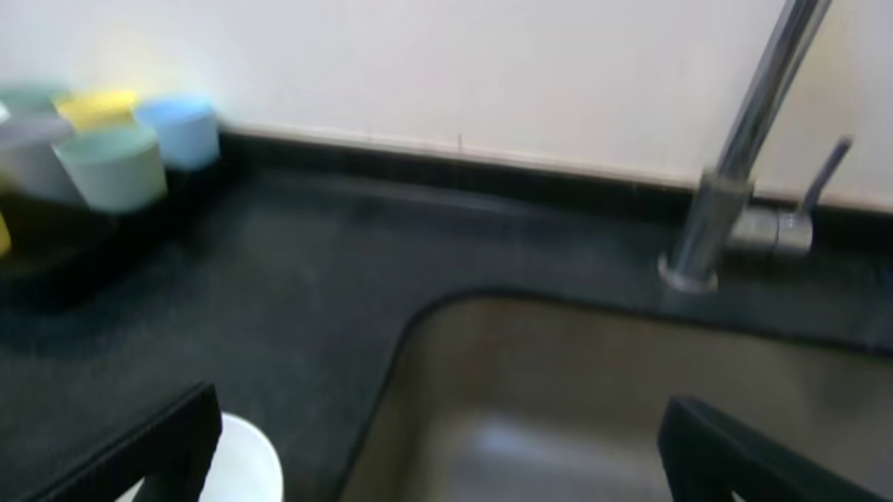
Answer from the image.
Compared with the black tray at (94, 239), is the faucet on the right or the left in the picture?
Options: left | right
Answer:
right
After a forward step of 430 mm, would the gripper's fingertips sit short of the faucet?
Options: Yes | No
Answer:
No
